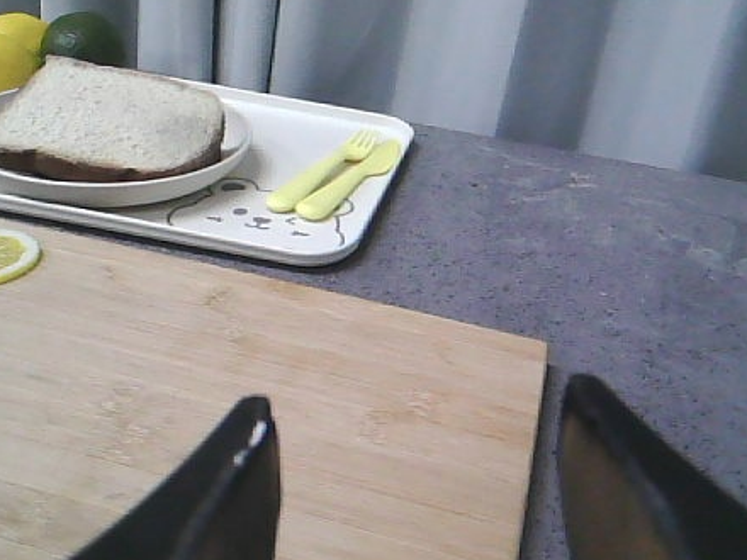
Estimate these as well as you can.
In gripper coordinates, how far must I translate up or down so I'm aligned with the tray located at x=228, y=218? down by 11.8 centimetres
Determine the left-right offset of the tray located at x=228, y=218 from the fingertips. left by 12.4 centimetres
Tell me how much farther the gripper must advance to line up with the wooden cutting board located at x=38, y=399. 20.5 centimetres
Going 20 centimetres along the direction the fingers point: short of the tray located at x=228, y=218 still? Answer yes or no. yes
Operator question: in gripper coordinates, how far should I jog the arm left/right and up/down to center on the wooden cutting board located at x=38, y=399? left by 16.0 centimetres; down by 12.3 centimetres
